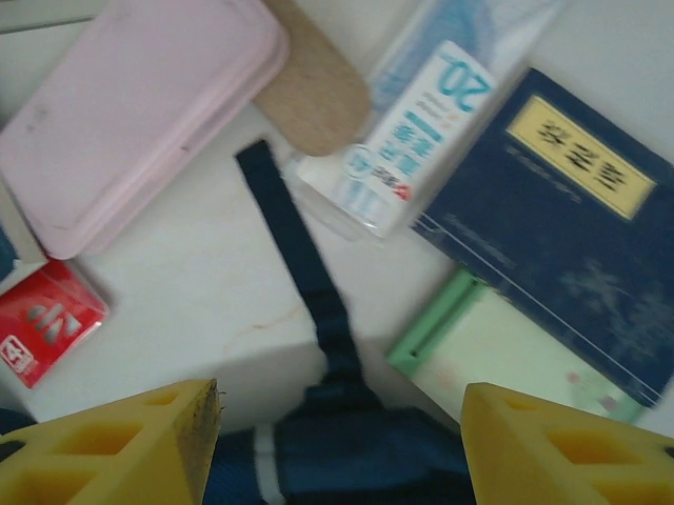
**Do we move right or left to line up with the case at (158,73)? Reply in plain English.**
Going by the photo, left.

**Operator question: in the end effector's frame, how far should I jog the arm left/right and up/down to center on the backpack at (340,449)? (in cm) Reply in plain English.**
Move the gripper 0.1 centimeters right and 12.7 centimeters down.

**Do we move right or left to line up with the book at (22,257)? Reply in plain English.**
Going by the photo, left.

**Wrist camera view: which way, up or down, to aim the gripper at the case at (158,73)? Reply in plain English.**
Head up to aim at the case at (158,73).

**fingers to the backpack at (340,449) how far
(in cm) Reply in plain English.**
I estimate 15.3 centimeters.

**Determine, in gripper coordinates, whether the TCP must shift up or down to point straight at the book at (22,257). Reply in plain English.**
For pointing at the book at (22,257), the required vertical shift in the gripper frame is down.

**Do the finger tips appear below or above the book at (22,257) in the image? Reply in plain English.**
In the image, the finger tips are below the book at (22,257).

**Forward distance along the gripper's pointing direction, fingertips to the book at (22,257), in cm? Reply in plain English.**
The book at (22,257) is 14.5 centimeters ahead.

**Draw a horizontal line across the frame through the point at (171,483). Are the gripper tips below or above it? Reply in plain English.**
In the frame, the gripper tips are above the point at (171,483).

